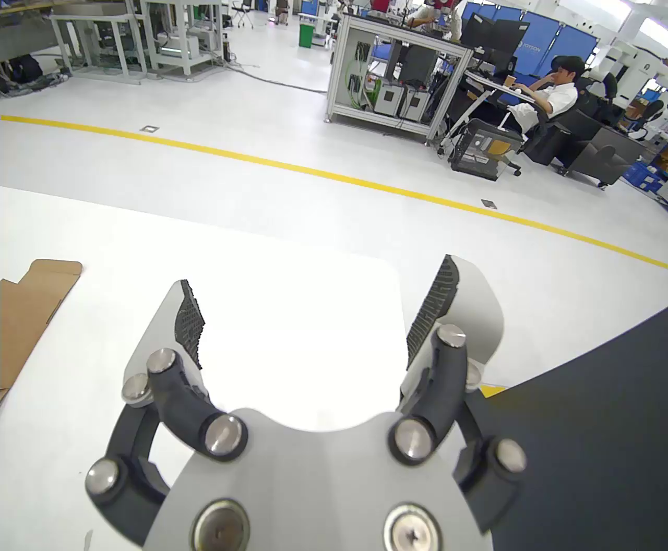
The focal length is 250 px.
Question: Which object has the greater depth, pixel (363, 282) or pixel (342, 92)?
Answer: pixel (342, 92)

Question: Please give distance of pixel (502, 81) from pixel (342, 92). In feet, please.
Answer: 4.8

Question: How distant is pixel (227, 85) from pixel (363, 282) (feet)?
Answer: 11.7

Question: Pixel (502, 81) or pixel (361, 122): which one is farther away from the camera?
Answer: pixel (361, 122)

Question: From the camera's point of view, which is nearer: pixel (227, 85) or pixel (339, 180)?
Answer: pixel (339, 180)

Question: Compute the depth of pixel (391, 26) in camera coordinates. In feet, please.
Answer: 6.7

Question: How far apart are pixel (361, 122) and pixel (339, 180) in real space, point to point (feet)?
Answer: 4.5

